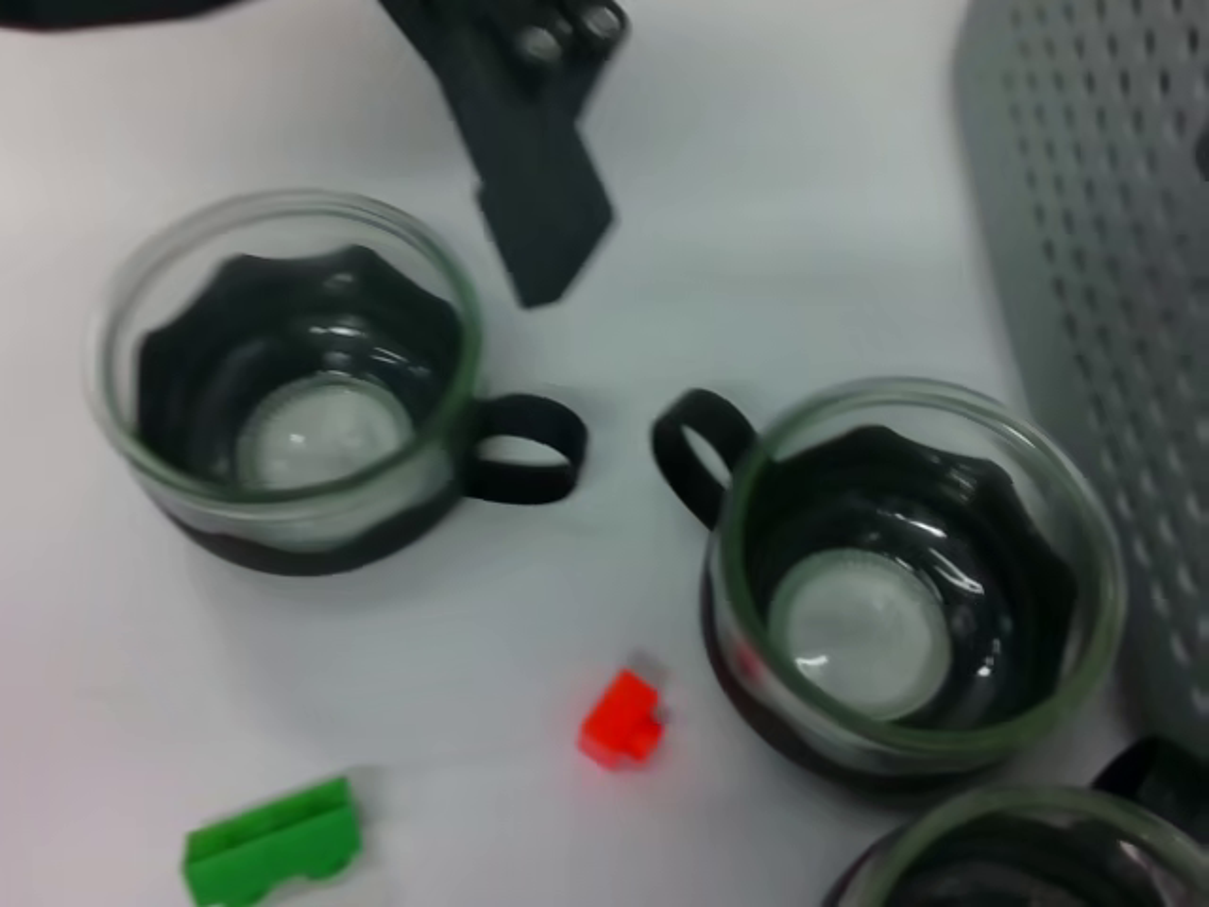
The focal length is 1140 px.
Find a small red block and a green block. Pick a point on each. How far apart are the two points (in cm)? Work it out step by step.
Small red block: pixel (624, 728), depth ≈ 22.9 cm
Green block: pixel (305, 836), depth ≈ 21.8 cm
Offset in the image plane ≈ 6.3 cm
Depth offset = 22.9 - 21.8 = 1.1 cm
Distance = √(offset in the image plane² + depth offset²) = √(6.3² + 1.1²) = 6.4 cm
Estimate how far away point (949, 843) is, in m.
0.207
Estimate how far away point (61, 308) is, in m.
0.282
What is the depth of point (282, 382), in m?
0.269
